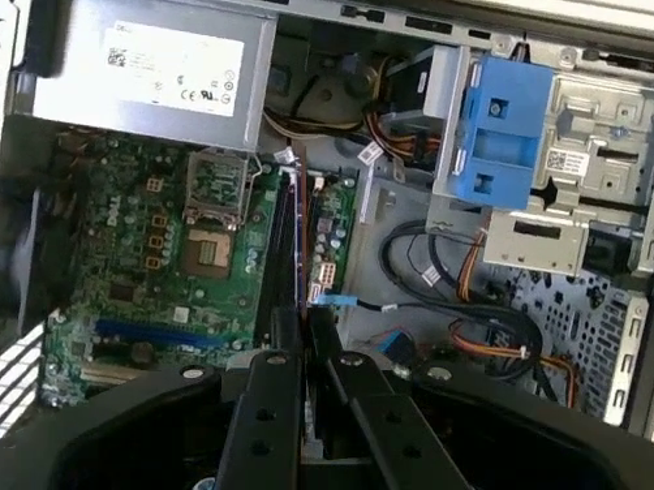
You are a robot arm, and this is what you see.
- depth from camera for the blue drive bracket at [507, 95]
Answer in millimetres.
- about 286 mm
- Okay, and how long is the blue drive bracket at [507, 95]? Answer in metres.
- about 0.081 m
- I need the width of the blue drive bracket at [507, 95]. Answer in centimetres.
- about 4.6 cm
